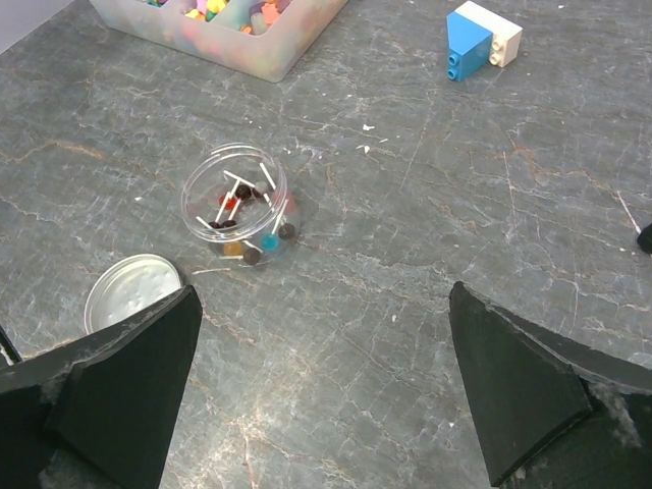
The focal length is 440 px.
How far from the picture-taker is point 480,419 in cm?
11.9

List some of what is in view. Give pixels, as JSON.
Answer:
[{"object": "small clear round jar", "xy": [191, 195]}]

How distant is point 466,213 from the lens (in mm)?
347

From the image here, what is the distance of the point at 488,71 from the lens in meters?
0.41

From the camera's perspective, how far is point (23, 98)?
530 millimetres

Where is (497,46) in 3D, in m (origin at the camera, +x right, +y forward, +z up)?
(0.155, 0.394, 0.178)

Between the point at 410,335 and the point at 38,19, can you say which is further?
the point at 38,19

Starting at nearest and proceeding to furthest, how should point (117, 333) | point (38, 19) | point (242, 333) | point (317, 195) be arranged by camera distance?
point (117, 333), point (242, 333), point (317, 195), point (38, 19)

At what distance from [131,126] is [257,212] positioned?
0.644 ft

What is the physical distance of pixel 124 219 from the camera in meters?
0.41

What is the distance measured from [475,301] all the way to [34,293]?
15.97 inches

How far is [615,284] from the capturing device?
30.1 centimetres

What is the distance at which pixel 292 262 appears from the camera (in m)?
0.36

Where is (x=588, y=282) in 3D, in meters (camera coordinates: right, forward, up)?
(0.183, 0.305, -0.027)

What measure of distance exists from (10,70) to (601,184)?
681 millimetres

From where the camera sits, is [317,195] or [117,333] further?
[317,195]

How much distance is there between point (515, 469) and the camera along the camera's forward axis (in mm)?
97

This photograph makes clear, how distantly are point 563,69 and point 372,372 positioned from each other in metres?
0.32
